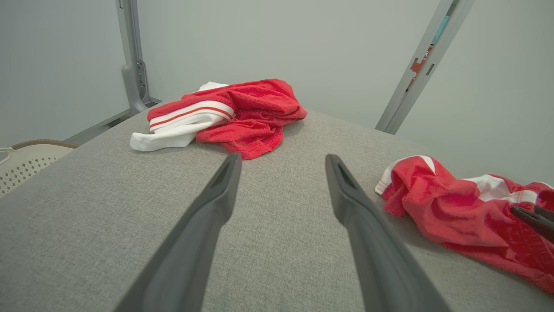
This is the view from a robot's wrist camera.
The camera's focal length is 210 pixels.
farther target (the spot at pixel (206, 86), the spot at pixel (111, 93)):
the spot at pixel (111, 93)
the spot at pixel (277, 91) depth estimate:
43.8 cm
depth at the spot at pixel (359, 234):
6.8 cm
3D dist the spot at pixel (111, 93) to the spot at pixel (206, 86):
52.3 cm
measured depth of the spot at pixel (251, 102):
29.0 cm
